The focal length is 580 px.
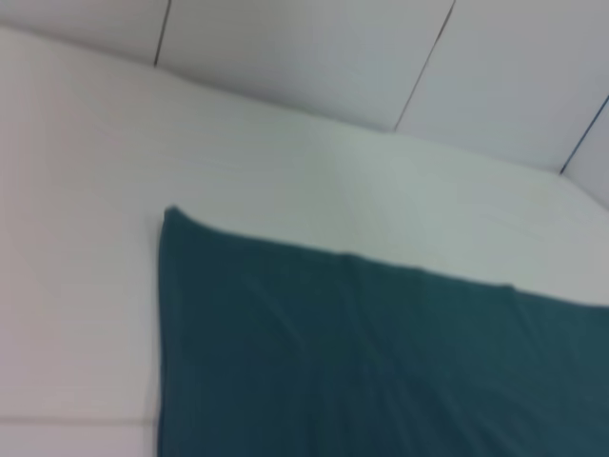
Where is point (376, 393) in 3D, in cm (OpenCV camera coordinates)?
(5.6, 11.6, 41.7)

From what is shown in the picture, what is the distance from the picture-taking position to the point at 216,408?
0.354 meters

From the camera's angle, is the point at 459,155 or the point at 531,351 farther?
the point at 459,155

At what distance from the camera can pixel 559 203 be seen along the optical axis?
96.9 centimetres

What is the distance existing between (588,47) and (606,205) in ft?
0.910

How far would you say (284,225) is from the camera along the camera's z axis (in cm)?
58.1

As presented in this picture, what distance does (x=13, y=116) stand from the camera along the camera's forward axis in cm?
57.2

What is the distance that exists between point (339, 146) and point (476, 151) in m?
0.336

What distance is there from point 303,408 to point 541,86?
32.58 inches

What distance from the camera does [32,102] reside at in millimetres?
611

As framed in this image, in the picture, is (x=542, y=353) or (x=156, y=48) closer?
(x=542, y=353)

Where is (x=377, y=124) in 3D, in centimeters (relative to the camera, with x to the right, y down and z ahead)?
(13.0, -17.8, 95.7)

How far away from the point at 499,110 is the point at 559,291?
16.95 inches

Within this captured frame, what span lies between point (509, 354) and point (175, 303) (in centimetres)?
30.1

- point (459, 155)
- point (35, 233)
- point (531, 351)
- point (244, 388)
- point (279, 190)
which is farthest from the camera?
point (459, 155)

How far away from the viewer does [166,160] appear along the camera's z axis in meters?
0.609

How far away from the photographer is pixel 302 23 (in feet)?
2.731

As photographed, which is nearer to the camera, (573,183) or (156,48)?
(156,48)

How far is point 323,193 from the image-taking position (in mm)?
677

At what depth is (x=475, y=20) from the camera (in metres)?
0.896

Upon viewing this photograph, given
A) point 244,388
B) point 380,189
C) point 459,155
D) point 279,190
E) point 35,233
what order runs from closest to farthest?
1. point 244,388
2. point 35,233
3. point 279,190
4. point 380,189
5. point 459,155

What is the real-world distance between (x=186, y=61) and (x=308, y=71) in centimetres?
18.2

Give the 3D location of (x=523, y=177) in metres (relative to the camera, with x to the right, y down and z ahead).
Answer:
(0.394, -0.096, 1.023)
